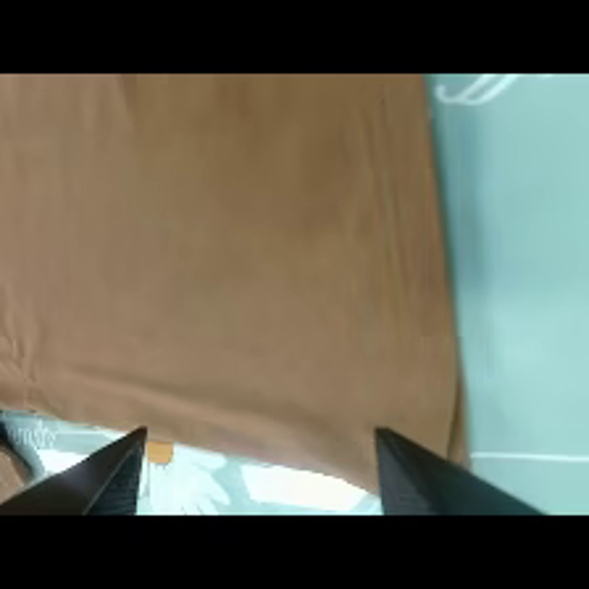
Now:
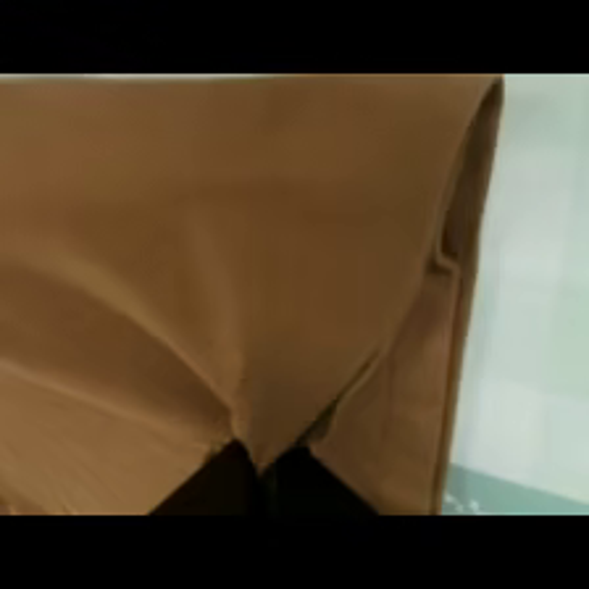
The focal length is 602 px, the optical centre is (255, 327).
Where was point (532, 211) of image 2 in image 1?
out of view
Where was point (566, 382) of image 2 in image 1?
out of view
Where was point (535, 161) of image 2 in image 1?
out of view
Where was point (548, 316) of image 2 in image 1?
out of view
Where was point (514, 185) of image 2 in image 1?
out of view
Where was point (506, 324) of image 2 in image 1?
out of view
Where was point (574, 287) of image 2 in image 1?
out of view
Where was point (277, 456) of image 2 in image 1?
on the gripper
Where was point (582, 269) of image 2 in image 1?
out of view
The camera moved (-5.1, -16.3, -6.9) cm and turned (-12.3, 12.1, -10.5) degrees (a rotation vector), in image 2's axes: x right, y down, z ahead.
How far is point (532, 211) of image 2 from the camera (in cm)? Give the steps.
Same point in image 1: out of view, so can't triangulate
Depth by eye ≈ 19.3 cm
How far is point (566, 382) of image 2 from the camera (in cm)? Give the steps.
Same point in image 1: out of view, so can't triangulate
Depth by eye ≈ 20.8 cm
